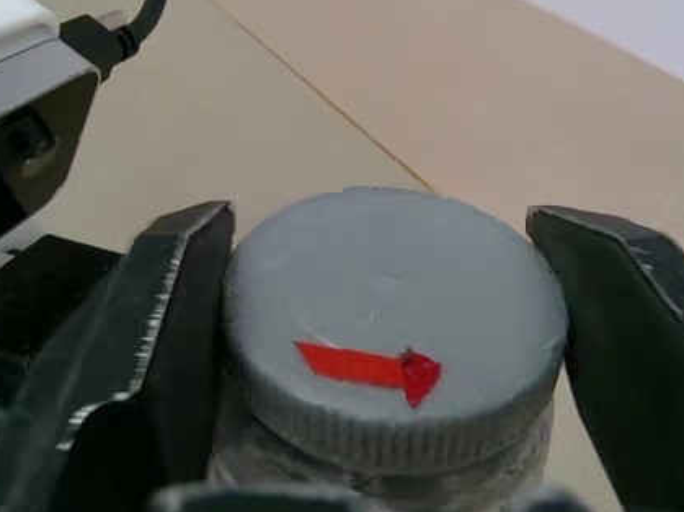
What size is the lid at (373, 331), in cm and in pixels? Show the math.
True span ≈ 4.2 cm
Edges: (227, 331), (565, 331)
Span in the image = 565 - 227 = 338 px
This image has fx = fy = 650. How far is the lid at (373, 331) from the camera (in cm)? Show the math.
Depth = focal length * true span / span in the image = 650 * 4.2 / 338 = 8.1 cm
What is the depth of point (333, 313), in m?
0.080
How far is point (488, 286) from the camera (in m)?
0.085
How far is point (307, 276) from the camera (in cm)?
8.6
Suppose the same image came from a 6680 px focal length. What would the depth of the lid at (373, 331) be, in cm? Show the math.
Depth = focal length * true span / span in the image = 6680 * 4.2 / 338 = 83.0 cm
